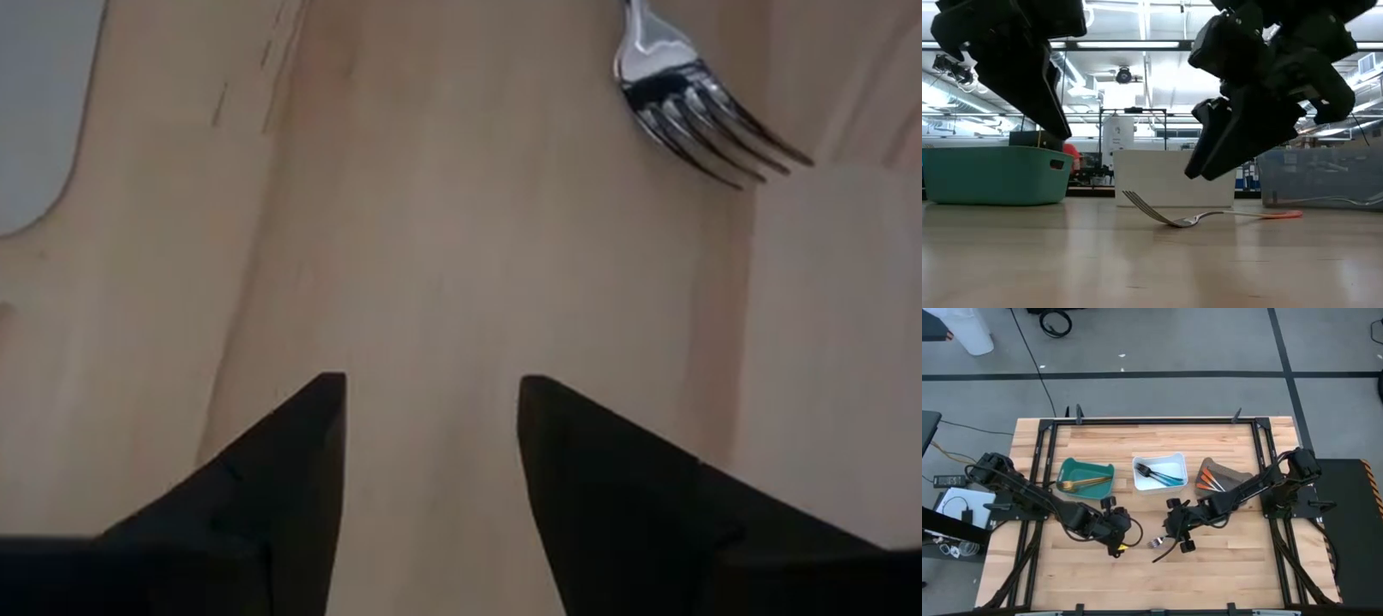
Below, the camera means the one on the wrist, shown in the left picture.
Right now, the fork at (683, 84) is 5in from the gripper tips.
